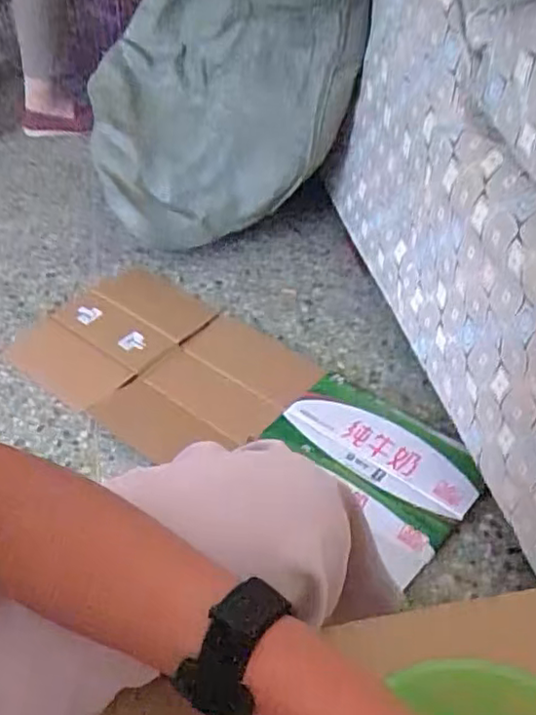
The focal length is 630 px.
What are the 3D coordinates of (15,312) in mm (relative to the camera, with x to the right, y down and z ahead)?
(-535, -91, 1330)

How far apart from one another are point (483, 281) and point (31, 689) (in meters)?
0.78

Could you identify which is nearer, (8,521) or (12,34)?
(8,521)

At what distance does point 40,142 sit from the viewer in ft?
5.99

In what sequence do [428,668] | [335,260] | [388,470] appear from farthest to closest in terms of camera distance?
[335,260]
[388,470]
[428,668]

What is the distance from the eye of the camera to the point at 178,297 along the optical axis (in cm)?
137.2

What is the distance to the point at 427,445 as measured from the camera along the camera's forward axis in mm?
1074

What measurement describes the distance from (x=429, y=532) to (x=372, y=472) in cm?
13.2

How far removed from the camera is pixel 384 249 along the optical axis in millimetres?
1300

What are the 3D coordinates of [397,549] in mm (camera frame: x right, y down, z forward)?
(194, 291, 940)

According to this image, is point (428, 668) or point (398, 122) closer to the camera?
point (428, 668)

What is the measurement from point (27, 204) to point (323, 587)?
158.2 centimetres

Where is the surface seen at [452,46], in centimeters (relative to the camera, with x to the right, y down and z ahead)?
(25.5, -42.8, 101.8)

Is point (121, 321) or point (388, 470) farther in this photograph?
point (121, 321)

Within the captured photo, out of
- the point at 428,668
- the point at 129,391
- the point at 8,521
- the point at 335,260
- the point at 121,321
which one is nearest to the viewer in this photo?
the point at 8,521

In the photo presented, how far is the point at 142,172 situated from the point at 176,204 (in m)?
0.14

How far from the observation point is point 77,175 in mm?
1658

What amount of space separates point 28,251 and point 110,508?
1.33 m

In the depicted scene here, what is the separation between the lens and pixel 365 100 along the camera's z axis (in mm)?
1291

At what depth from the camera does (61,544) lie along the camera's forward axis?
29.8 centimetres

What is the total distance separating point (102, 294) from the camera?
4.528ft

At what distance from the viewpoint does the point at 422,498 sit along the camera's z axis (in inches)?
39.34

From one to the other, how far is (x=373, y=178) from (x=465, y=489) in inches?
25.29
